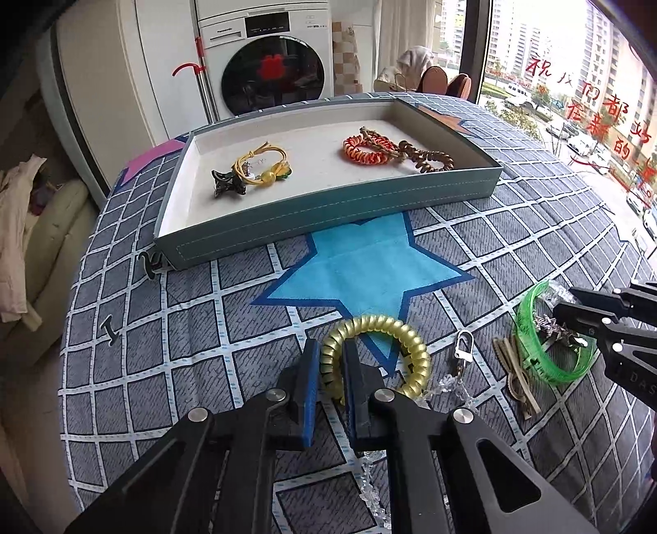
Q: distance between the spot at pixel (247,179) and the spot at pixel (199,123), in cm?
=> ~113.4 centimeters.
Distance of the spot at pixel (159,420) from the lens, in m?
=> ~0.105 meters.
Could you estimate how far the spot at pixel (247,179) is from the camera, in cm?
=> ~19.6 centimeters.
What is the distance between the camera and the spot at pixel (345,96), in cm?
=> ~39.6 centimeters.
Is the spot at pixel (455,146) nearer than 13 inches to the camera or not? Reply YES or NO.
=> YES.
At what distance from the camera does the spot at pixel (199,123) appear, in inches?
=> ~36.3 inches.
